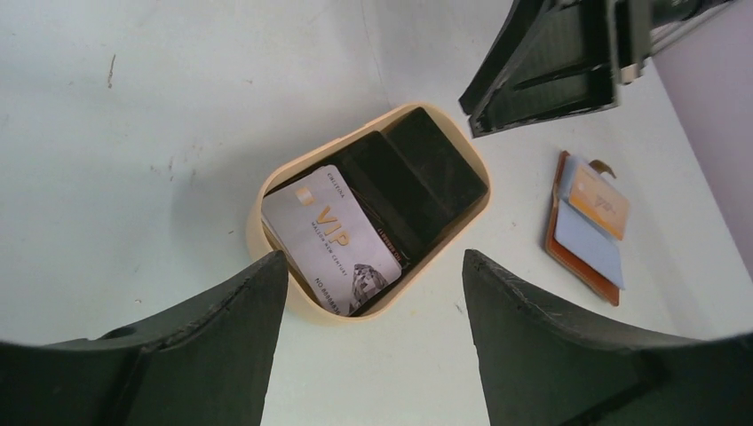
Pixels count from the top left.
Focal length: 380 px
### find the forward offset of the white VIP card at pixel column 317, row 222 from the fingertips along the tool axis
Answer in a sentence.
The fingertips would come level with the white VIP card at pixel column 317, row 222 after a forward move of 6.4 centimeters.

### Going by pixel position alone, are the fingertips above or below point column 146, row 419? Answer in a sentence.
The fingertips appear above point column 146, row 419 in the photo.

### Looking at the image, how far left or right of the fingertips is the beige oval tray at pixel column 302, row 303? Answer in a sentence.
Laterally, the beige oval tray at pixel column 302, row 303 lies away from the gripper tips by 4.0 centimeters left.

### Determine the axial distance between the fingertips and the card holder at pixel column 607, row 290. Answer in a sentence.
The remaining forward travel before the fingers are even with the card holder at pixel column 607, row 290 is 10.0 centimeters.

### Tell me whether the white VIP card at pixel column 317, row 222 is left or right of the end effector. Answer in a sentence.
Measured against the claw, the white VIP card at pixel column 317, row 222 lies left.

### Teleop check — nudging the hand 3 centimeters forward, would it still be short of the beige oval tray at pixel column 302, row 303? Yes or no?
no

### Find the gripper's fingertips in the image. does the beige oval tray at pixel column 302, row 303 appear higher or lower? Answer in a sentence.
The beige oval tray at pixel column 302, row 303 is lower in the image.

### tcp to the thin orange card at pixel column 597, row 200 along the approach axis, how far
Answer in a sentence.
To be level with the thin orange card at pixel column 597, row 200, the gripper must still advance 19.6 centimeters.

